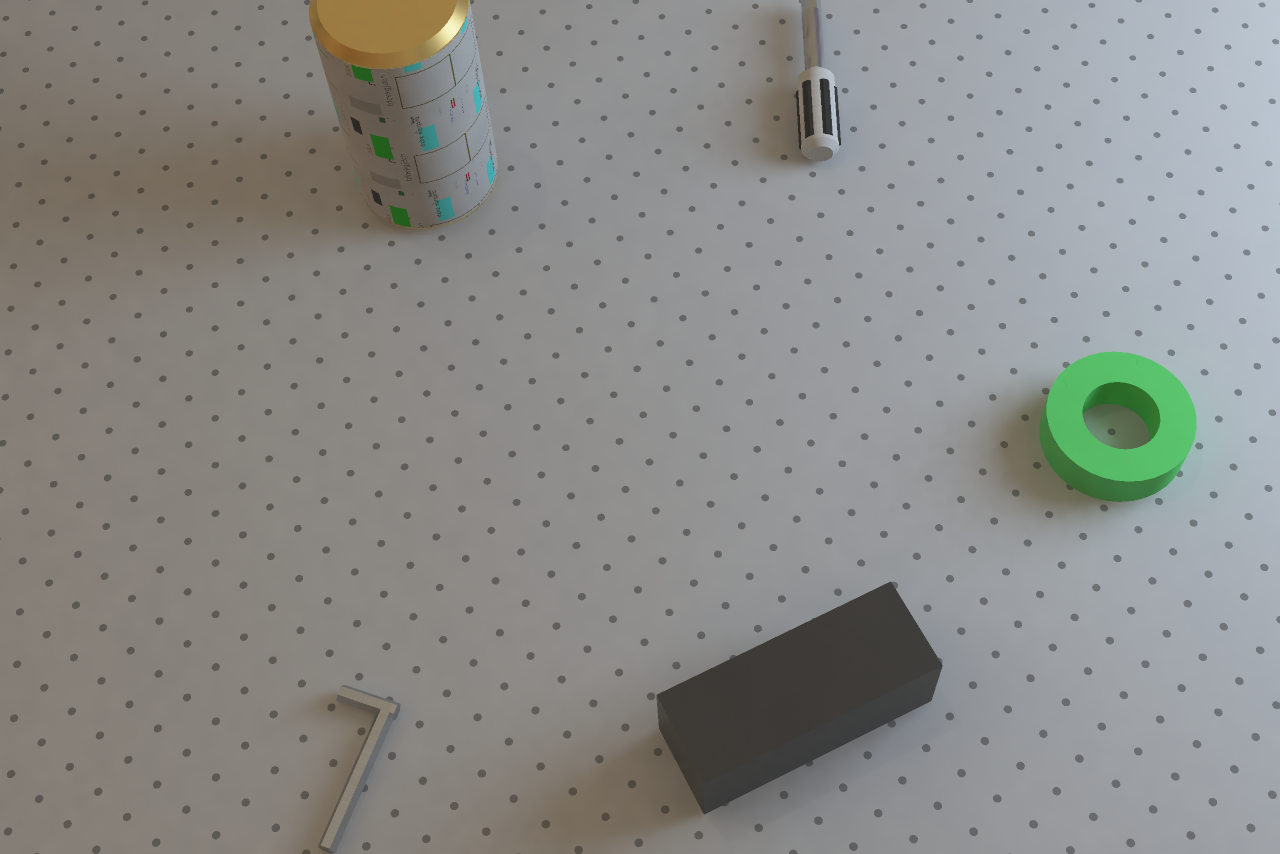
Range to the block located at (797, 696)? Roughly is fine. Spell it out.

Sixty-seven centimetres.

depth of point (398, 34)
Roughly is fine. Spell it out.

Seventy-two centimetres.

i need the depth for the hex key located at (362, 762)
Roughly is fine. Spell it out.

Seventy centimetres.

